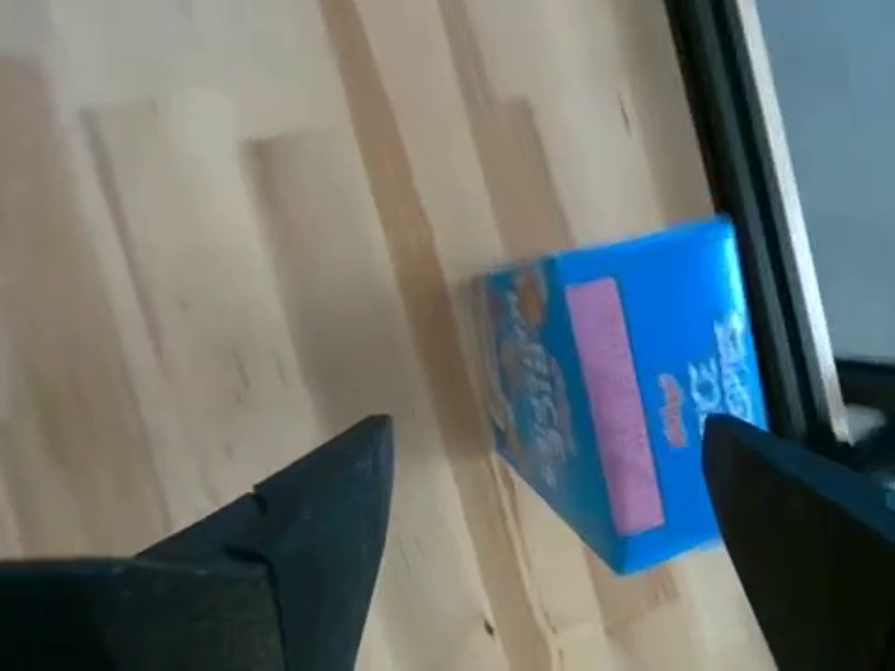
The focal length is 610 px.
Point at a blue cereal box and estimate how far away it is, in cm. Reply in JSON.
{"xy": [612, 319], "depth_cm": 12.6}
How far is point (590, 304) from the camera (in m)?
0.126
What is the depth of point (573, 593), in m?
0.254
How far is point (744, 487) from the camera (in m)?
0.091
